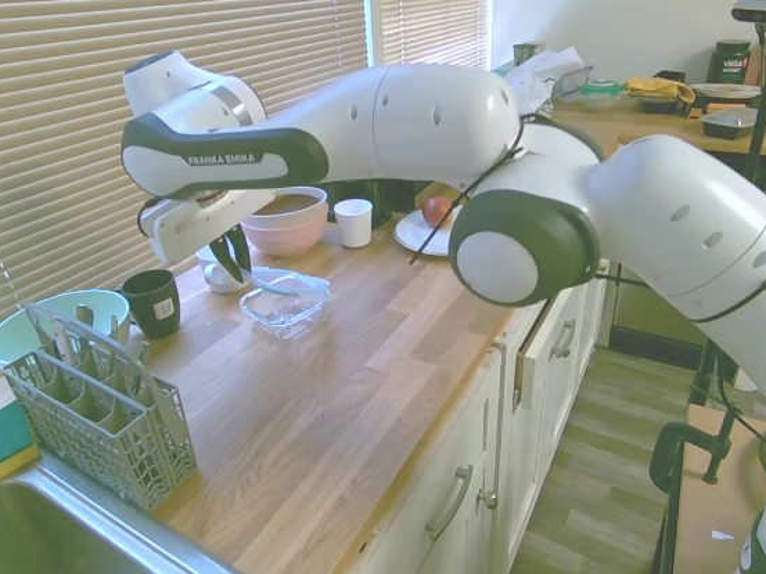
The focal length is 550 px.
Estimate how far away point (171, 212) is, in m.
0.729
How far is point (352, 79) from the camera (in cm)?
51.3
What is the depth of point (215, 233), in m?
0.787
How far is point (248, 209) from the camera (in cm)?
81.7
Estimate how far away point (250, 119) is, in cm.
64.3
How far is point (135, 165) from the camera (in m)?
0.581
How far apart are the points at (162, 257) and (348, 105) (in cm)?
38.7
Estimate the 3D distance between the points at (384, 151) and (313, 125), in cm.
6.9
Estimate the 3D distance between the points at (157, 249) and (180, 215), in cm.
5.7
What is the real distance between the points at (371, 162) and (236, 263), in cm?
40.0
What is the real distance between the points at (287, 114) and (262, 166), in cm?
5.6
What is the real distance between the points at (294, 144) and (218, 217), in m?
0.323
